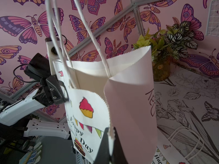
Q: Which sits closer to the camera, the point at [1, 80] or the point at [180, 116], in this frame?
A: The point at [180, 116].
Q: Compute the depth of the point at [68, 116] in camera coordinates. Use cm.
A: ~22.9 cm.
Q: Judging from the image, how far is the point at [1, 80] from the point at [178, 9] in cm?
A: ~105.9 cm.
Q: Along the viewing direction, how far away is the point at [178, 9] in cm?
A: ~44.7 cm.
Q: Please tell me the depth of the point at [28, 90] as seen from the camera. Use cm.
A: ~64.0 cm.
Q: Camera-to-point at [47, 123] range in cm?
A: ~47.4 cm.
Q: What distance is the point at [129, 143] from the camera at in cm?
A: ~10.5 cm.
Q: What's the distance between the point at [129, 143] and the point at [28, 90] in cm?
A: ~78.8 cm.
